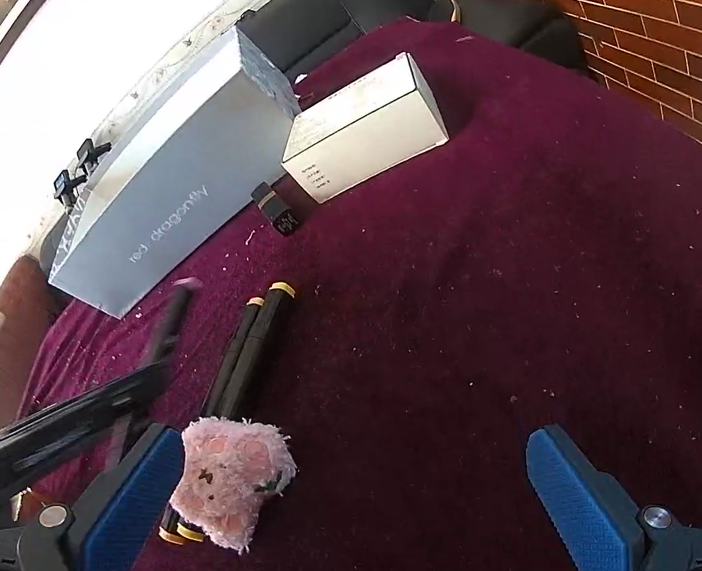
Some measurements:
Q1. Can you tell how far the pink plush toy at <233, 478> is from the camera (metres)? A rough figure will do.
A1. 0.15 metres

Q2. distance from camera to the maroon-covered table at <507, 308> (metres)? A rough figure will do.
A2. 0.16 metres

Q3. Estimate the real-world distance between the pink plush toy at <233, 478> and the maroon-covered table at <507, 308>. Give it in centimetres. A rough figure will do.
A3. 13 centimetres

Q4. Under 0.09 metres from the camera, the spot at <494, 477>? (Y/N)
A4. N

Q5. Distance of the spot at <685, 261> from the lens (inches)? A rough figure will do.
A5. 5 inches

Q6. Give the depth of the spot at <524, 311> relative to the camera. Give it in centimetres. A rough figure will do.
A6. 15 centimetres

